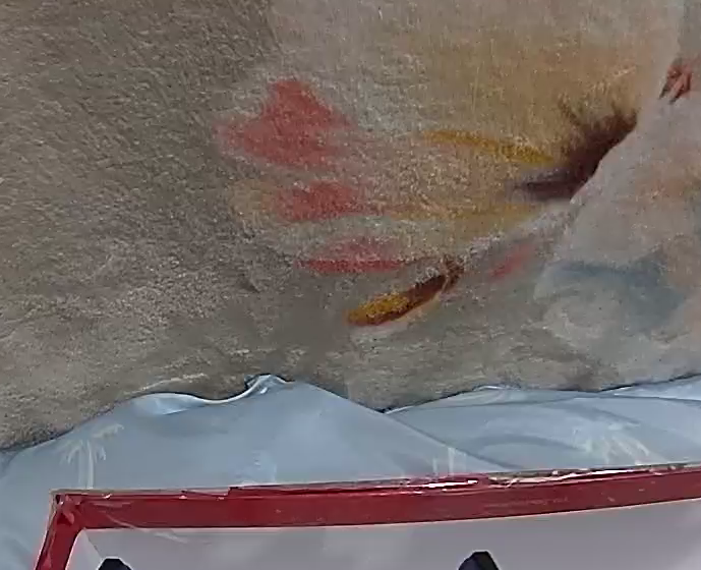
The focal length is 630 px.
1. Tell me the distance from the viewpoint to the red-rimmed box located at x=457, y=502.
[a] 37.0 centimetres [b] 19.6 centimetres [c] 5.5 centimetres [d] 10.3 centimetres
[b]
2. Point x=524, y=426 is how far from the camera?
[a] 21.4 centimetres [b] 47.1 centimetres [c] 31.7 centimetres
[c]
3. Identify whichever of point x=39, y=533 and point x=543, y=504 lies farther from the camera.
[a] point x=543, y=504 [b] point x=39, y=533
[b]
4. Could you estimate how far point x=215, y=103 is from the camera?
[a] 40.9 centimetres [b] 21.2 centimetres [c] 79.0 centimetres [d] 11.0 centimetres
[b]
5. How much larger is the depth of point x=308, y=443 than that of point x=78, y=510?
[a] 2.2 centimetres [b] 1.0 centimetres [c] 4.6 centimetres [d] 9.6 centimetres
[d]
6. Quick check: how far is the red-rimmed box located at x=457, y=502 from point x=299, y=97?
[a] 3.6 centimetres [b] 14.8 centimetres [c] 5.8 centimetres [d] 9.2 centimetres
[b]
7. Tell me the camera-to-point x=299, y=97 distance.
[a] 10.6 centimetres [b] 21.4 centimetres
[b]
